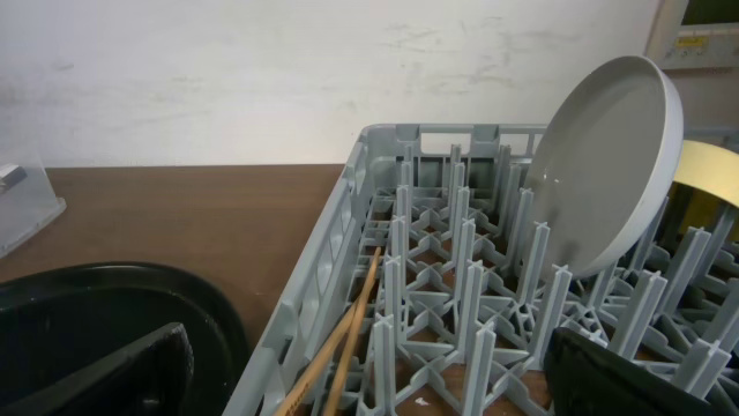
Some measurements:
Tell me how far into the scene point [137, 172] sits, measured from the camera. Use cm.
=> 64.5 centimeters
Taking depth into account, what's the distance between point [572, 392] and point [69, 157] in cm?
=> 83.2 centimeters
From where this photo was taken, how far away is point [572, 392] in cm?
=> 8.3 centimeters
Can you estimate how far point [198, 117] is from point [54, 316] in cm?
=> 36.6 centimeters
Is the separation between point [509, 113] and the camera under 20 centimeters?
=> No
